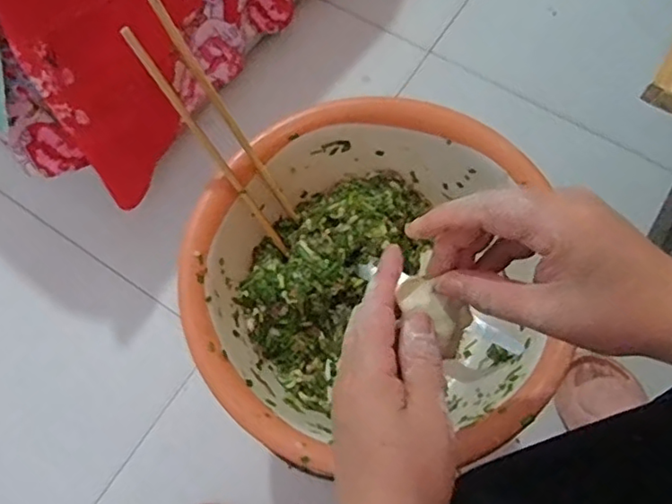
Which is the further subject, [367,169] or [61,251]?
[61,251]

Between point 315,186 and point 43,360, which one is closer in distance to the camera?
point 315,186

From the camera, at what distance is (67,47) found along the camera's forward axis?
642 millimetres

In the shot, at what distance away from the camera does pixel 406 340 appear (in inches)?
11.73

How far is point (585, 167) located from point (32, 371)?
91.7 cm

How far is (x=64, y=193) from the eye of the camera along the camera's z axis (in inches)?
36.65

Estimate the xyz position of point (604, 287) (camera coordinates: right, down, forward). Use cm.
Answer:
(12.0, 1.6, 26.8)

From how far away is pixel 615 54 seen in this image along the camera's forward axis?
100.4 cm

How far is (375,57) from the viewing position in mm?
1003

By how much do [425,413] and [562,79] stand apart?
86.2 cm

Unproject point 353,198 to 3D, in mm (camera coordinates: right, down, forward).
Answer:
(16, -47, 526)

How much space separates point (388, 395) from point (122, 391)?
649mm

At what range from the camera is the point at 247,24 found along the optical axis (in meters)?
0.925

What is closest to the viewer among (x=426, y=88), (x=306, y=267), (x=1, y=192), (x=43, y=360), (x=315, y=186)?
(x=306, y=267)

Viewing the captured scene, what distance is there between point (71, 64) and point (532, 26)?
753mm

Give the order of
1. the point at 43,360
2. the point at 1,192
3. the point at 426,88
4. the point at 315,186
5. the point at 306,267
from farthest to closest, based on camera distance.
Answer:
the point at 426,88, the point at 1,192, the point at 43,360, the point at 315,186, the point at 306,267

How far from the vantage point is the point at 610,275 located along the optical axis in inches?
10.48

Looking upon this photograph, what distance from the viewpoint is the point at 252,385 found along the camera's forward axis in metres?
0.434

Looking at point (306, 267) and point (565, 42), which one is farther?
point (565, 42)

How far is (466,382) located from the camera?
0.505 m

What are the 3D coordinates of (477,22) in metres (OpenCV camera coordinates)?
(0.241, -0.391, 1.018)

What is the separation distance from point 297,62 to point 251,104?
114 mm

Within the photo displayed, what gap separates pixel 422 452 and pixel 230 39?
736 millimetres
